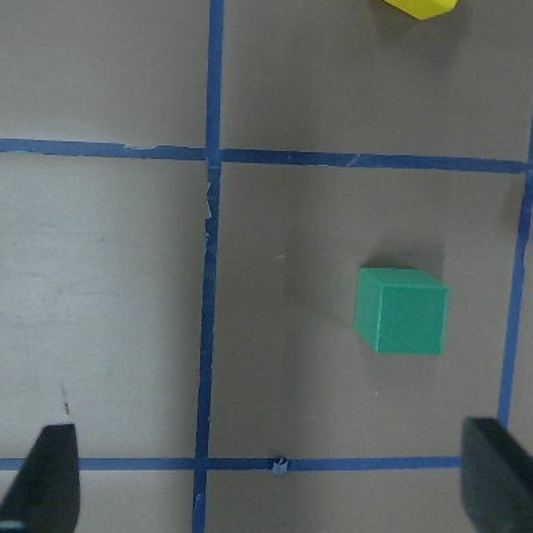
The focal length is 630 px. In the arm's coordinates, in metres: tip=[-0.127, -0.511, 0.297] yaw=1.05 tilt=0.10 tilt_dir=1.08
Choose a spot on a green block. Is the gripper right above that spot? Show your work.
Green block: pixel (400, 316)
Going straight down, the gripper lands at: (196, 243)
Error right in the picture ≈ 0.136 m
Error up in the picture ≈ -0.048 m
Picture right, in the arm's axes = (cos(yaw), sin(yaw)) = (cos(1.05), sin(1.05)) = (0.498, 0.867)
Picture up, in the arm's axes = (-sin(yaw), cos(yaw)) = (-0.867, 0.498)
Move = error right × picture right + error up × picture up = 0.136 × (0.498, 0.867) + (-0.048) × (-0.867, 0.498) = (0.109, 0.094) m
Target = tip + move = (-0.127, -0.511) + (0.109, 0.094) = (-0.018, -0.417) m
Distance to move = √(0.109² + 0.094²) = 0.144 m
Lined up (within 0.02 m)? 0.144 ≥ 0.02, so no
